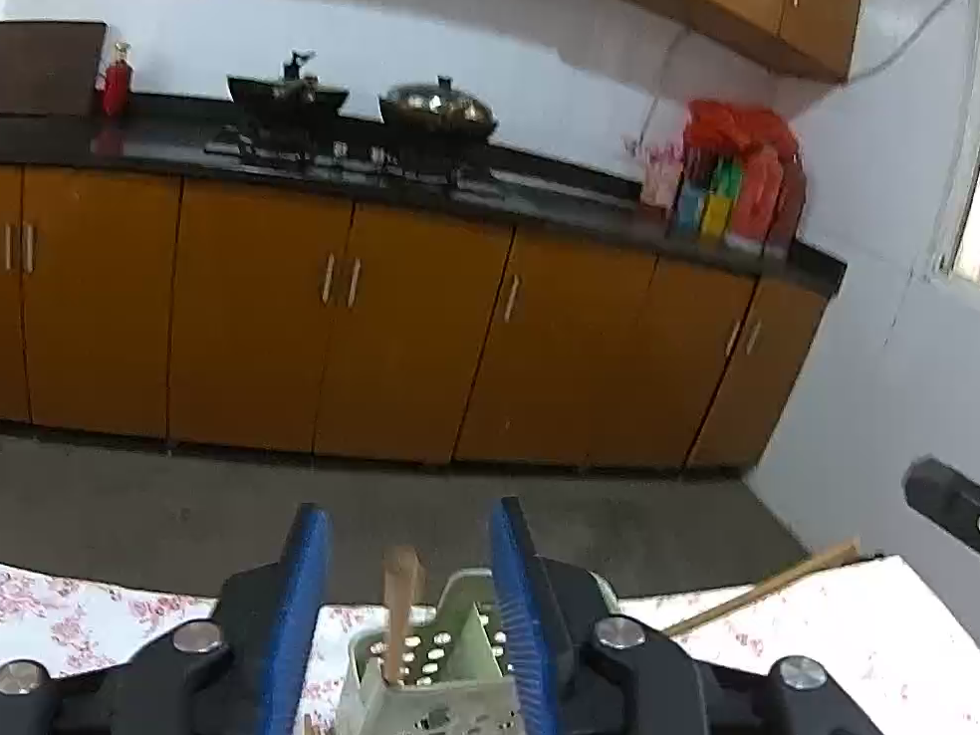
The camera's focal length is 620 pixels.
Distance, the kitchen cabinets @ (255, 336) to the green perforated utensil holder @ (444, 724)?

about 120.8 cm

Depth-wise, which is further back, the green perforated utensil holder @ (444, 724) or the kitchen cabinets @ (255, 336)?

the kitchen cabinets

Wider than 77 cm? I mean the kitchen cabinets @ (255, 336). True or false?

false

